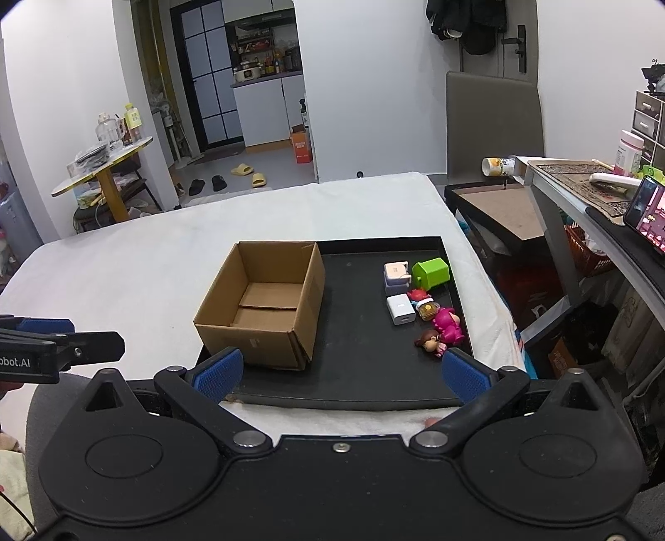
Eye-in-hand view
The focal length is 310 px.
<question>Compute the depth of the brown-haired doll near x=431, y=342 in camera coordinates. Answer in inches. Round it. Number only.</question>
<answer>17</answer>
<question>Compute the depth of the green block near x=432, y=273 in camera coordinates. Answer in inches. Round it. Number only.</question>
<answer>20</answer>
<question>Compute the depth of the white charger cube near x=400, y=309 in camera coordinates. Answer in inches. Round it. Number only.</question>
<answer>19</answer>
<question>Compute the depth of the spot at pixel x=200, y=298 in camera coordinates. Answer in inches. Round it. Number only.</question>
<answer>24</answer>
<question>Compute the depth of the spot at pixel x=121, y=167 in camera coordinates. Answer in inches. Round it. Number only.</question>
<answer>62</answer>
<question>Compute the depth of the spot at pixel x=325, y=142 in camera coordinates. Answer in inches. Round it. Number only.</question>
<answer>70</answer>
